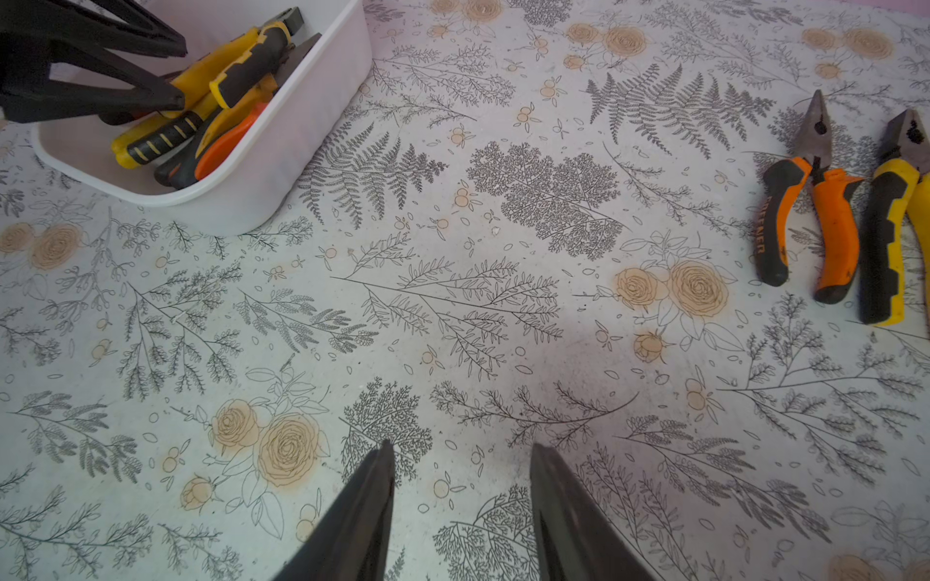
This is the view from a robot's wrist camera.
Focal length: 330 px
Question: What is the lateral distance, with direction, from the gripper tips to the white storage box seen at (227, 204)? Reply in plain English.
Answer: The left/right displacement of the white storage box seen at (227, 204) relative to the tool tip is 15.3 centimetres left.

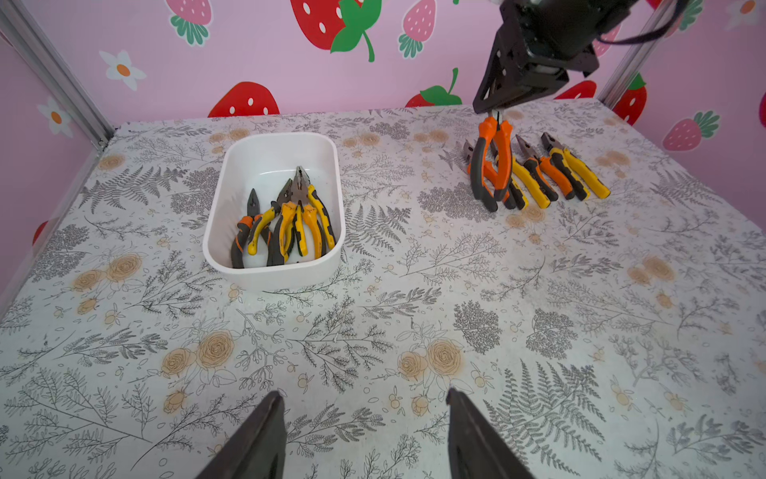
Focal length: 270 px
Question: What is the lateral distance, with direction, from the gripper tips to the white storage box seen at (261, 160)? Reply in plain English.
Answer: The left/right displacement of the white storage box seen at (261, 160) relative to the tool tip is 17.6 centimetres left.

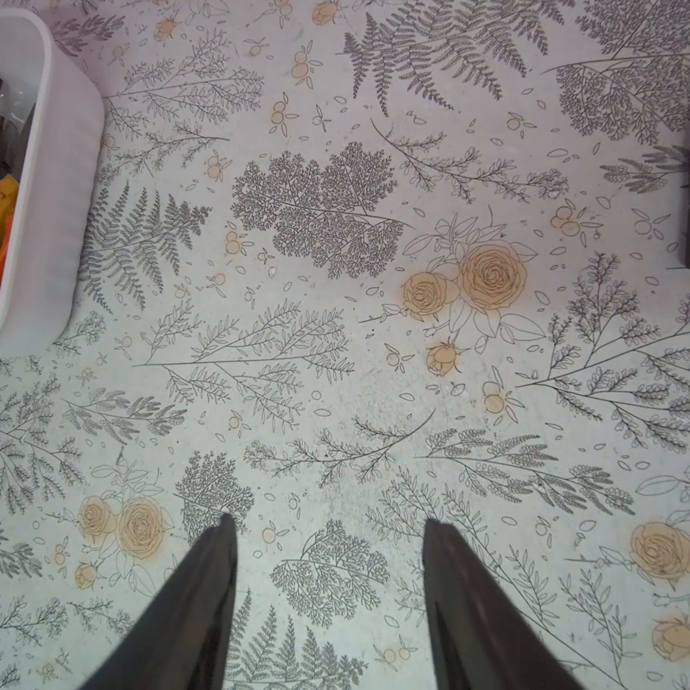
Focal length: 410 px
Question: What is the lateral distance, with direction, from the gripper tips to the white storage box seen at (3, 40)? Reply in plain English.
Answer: The left/right displacement of the white storage box seen at (3, 40) relative to the tool tip is 25.9 centimetres left.

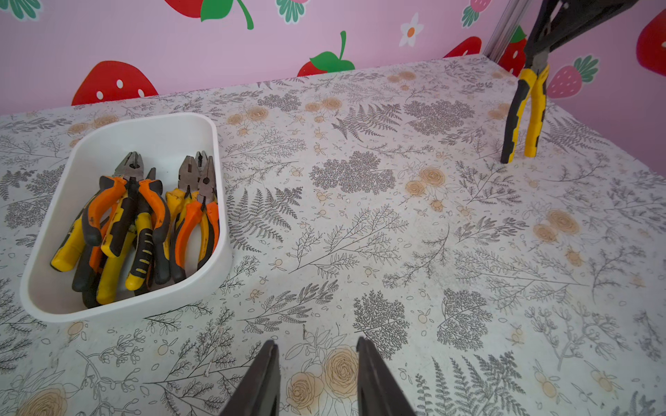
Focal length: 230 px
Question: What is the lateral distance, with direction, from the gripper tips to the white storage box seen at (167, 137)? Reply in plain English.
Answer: The left/right displacement of the white storage box seen at (167, 137) relative to the tool tip is 22.4 centimetres left.

